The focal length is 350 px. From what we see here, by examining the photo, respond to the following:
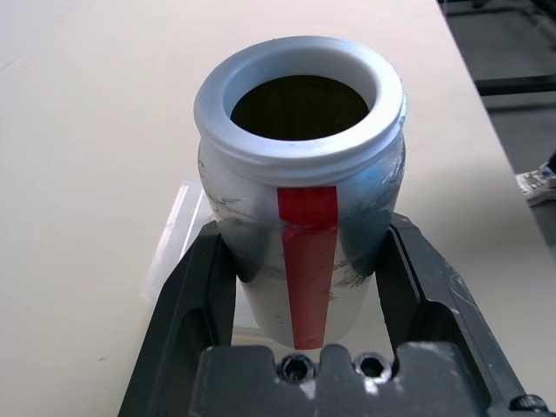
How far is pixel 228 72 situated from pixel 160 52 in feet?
1.447

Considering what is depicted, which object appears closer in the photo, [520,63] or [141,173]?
[141,173]

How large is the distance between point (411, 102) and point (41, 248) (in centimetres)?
36.6

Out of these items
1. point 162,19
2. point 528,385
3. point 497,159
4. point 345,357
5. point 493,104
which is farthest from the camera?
point 493,104

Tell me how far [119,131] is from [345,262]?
12.87 inches

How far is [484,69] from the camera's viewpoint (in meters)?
1.577

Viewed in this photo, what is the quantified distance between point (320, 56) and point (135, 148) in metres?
0.289

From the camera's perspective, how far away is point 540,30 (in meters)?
1.788

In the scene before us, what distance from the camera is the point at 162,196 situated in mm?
291

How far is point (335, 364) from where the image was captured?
61mm

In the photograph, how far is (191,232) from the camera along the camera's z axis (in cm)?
26.2

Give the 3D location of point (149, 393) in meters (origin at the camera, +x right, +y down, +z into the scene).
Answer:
(-0.024, 0.035, 0.064)

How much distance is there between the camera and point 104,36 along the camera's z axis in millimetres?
495

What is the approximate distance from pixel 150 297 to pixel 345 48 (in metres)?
0.203

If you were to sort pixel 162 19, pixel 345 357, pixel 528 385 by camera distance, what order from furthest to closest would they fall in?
pixel 162 19, pixel 528 385, pixel 345 357

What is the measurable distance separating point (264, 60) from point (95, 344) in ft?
0.678

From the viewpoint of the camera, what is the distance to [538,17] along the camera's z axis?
6.160ft

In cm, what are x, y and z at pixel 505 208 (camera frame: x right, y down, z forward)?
(17.9, 0.0, 27.0)

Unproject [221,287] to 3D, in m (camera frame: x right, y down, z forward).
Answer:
(-0.015, 0.022, 0.095)

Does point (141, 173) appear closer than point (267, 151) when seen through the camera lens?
No

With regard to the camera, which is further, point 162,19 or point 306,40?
point 162,19

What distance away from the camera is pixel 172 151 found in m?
0.328

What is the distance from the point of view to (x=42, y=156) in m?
0.326
